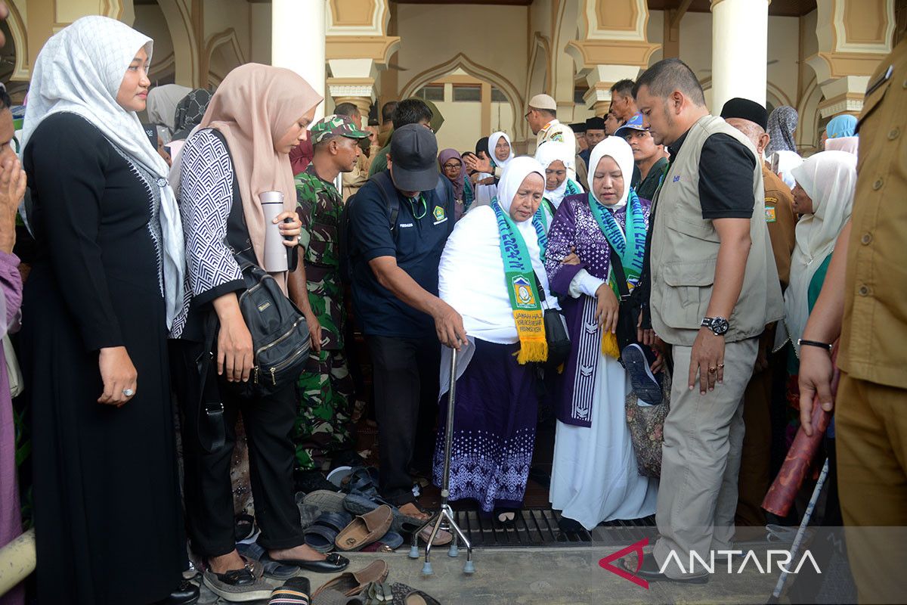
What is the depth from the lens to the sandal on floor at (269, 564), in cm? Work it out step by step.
Edge pixels: (238, 544), (292, 576)
Real size parallel to the image plane ≈ 22.0 cm
Size in pixels = √((292 - 238)² + (576 - 544)²) = 63 px
Focal length ≈ 770 px
Distance = focal length × real size / size in pixels = 770 × 22.0 / 63 = 268.9 cm
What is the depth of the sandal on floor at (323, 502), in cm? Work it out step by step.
Edge pixels: (302, 498), (343, 503)
Real size parallel to the image plane ≈ 16.9 cm
Size in pixels = √((343 - 302)² + (503 - 498)²) = 41 px
Distance = focal length × real size / size in pixels = 770 × 16.9 / 41 = 317.4 cm
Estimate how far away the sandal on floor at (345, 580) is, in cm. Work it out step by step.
Edge pixels: (312, 598), (388, 569)
Real size parallel to the image plane ≈ 26.9 cm
Size in pixels = √((388 - 312)² + (598 - 569)²) = 81 px
Distance = focal length × real size / size in pixels = 770 × 26.9 / 81 = 255.7 cm
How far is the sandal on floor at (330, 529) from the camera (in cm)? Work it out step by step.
Edge pixels: (306, 540), (351, 516)
Real size parallel to the image plane ≈ 19.7 cm
Size in pixels = √((351 - 306)² + (540 - 516)²) = 51 px
Distance = focal length × real size / size in pixels = 770 × 19.7 / 51 = 297.4 cm
